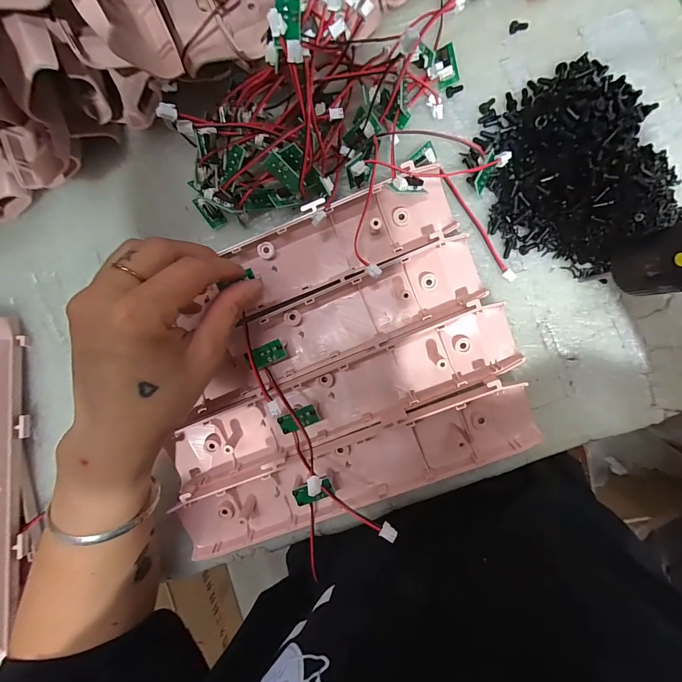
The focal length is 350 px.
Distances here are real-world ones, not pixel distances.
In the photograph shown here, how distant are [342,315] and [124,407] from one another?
158 mm

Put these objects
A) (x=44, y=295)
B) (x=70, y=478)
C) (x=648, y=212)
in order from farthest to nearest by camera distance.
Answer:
(x=44, y=295) > (x=648, y=212) > (x=70, y=478)

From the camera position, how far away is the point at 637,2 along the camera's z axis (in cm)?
24.9

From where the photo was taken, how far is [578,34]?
0.253 m

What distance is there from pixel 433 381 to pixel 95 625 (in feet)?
0.861

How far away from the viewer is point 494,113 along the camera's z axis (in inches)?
10.11

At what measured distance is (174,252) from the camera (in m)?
0.187

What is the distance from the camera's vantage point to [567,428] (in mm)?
254

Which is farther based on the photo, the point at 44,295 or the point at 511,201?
the point at 44,295

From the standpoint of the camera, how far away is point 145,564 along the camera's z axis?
229mm

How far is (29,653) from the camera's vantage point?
7.82 inches

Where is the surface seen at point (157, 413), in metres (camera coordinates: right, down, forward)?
(-0.092, 0.037, 0.175)

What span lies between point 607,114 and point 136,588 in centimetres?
44.1

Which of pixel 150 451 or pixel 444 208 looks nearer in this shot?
pixel 150 451

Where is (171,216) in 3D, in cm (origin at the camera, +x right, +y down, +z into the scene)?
(-14.1, -10.3, 28.8)

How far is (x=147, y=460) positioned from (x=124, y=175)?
24.7 cm

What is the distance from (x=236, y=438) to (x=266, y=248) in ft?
0.493

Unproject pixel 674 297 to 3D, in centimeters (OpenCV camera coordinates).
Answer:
(23.4, -3.1, 24.2)

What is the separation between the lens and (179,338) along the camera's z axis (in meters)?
0.177

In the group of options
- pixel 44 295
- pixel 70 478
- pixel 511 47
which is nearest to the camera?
pixel 70 478

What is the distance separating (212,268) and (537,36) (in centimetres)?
29.4

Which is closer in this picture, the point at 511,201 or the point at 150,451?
the point at 150,451

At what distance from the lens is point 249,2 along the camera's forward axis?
0.231 metres
